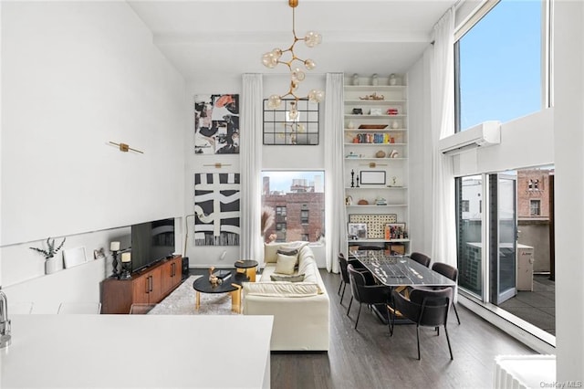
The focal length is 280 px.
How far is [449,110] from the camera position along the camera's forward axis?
4488 millimetres

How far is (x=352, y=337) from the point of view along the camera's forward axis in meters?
3.26

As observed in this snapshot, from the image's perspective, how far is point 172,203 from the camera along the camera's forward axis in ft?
18.9

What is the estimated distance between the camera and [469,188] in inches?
168

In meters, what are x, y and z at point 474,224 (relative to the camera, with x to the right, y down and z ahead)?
(2.71, 0.44, 4.14)

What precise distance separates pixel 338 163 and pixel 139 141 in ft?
12.7

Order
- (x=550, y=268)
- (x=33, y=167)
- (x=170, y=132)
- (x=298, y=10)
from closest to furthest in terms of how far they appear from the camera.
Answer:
1. (x=33, y=167)
2. (x=550, y=268)
3. (x=298, y=10)
4. (x=170, y=132)

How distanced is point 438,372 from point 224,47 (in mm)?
5786

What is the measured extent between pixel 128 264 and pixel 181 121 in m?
3.54

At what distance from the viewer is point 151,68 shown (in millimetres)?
4918

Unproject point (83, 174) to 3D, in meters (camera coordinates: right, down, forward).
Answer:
(-2.38, -0.22, 3.18)

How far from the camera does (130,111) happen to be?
419 centimetres

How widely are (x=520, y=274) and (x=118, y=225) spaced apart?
17.3 feet

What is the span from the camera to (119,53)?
393 cm

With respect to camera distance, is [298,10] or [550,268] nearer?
[550,268]

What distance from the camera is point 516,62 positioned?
3.38 meters

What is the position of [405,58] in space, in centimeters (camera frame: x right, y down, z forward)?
(232, -276, 567)

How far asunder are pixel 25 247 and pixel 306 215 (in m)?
4.92

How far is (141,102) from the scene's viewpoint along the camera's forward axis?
4547 millimetres

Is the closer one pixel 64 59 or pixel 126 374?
pixel 126 374

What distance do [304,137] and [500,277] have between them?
446cm

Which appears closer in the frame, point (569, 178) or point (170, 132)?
point (569, 178)

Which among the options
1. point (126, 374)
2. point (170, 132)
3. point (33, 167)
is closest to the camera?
point (126, 374)
